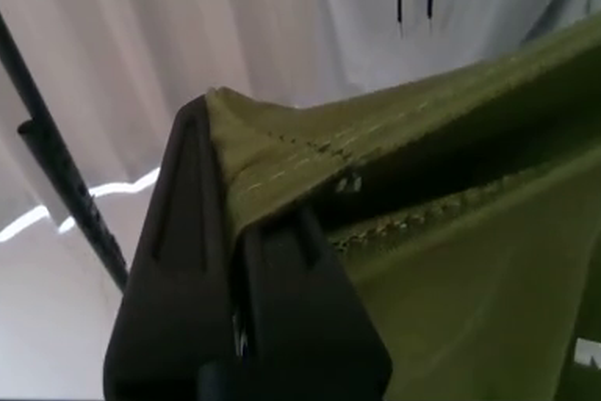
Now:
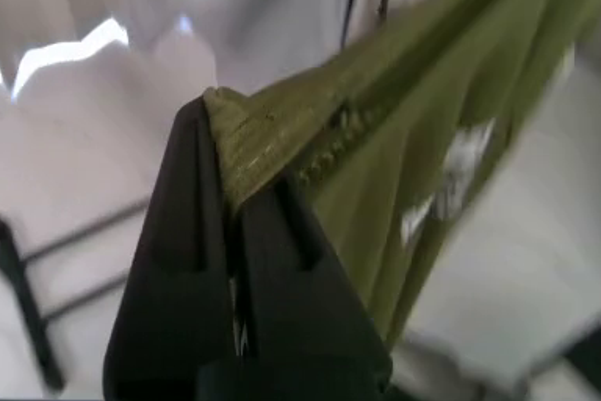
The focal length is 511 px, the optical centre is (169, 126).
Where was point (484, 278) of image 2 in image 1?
out of view
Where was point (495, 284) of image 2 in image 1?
out of view
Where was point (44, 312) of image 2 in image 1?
out of view
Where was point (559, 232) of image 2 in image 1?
out of view
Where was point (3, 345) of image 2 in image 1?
out of view
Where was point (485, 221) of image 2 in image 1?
out of view
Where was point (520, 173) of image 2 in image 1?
out of view
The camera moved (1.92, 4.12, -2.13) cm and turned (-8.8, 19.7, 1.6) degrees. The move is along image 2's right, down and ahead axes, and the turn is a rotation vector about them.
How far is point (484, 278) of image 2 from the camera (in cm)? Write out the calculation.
In image 1: out of view, so can't triangulate
Estimated depth: about 104.3 cm
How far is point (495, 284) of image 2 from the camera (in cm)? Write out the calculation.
In image 1: out of view, so can't triangulate
Estimated depth: about 103.2 cm
